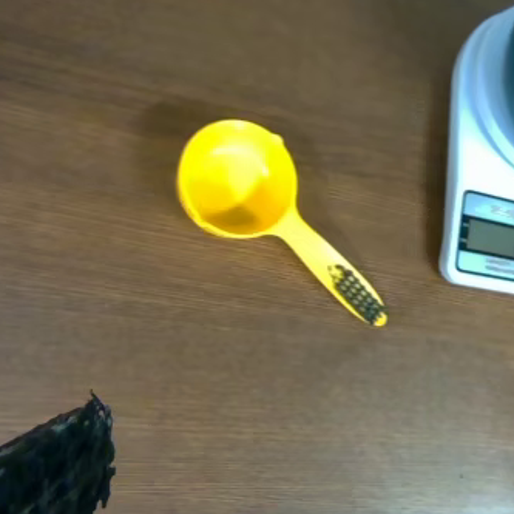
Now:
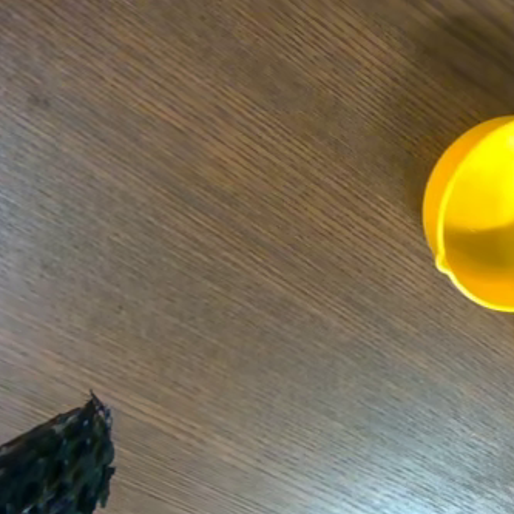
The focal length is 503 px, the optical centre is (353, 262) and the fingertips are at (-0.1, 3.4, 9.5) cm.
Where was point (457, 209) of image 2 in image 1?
[204, 201]
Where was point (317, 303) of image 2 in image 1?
[148, 295]
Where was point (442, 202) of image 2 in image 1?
[185, 197]
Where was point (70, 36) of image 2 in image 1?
out of view
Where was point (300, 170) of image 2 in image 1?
[99, 219]
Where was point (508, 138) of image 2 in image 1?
[206, 149]
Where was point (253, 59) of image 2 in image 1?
[40, 167]
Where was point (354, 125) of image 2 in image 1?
[122, 181]
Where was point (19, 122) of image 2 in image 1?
out of view
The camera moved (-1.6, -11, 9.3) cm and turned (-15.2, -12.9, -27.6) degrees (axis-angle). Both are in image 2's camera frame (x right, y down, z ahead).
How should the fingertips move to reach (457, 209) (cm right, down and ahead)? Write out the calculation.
In image 1: (204, 201)
Lens distortion: small
Without the rotation = (204, 201) rotated by (15.2, 12.9, 27.6) degrees = (390, 27)
Parallax in y = 27 - 209 = -182 px
Pixels from centre = 27 - 262 = -235 px
Depth = (focal length × move down - pixels from centre × move ahead) / parallax = (503 × (-11) - (-235) × 9.3) / (-182) = (-5533 - (-2185.5)) / (-182) = -3347.5 / (-182) = 18.4 cm
Right of the camera = (x - centre x) × depth / focal length = (457 - 353) × 18.4 / 503 = 3.8 cm
Down from the camera = (y - centre y) × depth / focal length = (209 - 262) × 18.4 / 503 = -1.9 cm
From the fingertips = (right, down, depth) - fingertips = (3.8, -1.9, 18.4) - (-0.1, 3.4, 9.5) = (3.9, -5.3, 8.9) cm
Would the fingertips close on that exact spot? no
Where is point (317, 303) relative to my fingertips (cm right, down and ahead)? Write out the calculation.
In image 1: (148, 295)
Lens distortion: small
Without the rotation = (148, 295) rotated by (15.2, 12.9, 27.6) degrees = (301, 96)
Parallax in y = 96 - 303 = -207 px
Pixels from centre = 96 - 262 = -166 px
Depth = (focal length × move down - pixels from centre × move ahead) / parallax = (503 × (-11) - (-166) × 9.3) / (-207) = (-5533 - (-1543.8)) / (-207) = -3989.2 / (-207) = 19.3 cm
Right of the camera = (x - centre x) × depth / focal length = (317 - 353) × 19.3 / 503 = -1.4 cm
Down from the camera = (y - centre y) × depth / focal length = (303 - 262) × 19.3 / 503 = 1.6 cm
From the fingertips = (right, down, depth) - fingertips = (-1.4, 1.6, 19.3) - (-0.1, 3.4, 9.5) = (-1.3, -1.8, 9.8) cm
Would the fingertips close on that exact spot? no
